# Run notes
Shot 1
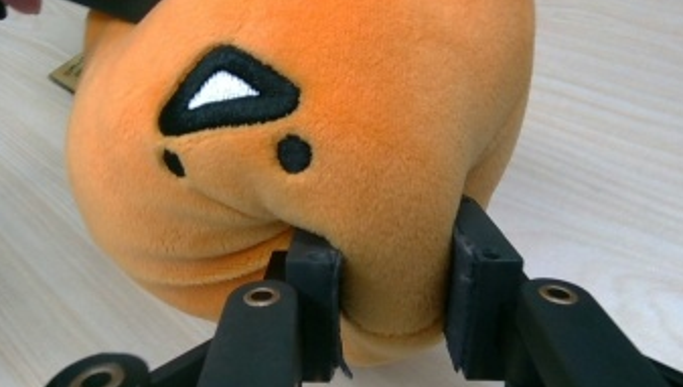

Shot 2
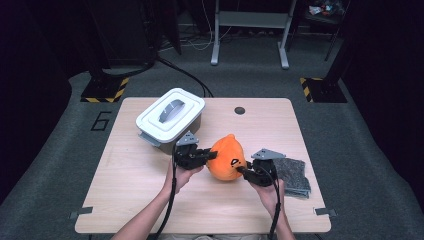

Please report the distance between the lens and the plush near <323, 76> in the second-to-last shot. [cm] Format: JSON {"answer_cm": 7.3}
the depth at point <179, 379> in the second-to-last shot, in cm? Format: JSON {"answer_cm": 6.4}
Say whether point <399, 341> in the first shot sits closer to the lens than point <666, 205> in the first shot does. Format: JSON {"answer": true}
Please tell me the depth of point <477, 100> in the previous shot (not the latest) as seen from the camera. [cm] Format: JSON {"answer_cm": 8.0}
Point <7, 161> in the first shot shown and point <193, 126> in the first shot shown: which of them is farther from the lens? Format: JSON {"answer": "point <7, 161> in the first shot shown"}
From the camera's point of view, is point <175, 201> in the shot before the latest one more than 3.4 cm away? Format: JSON {"answer": true}
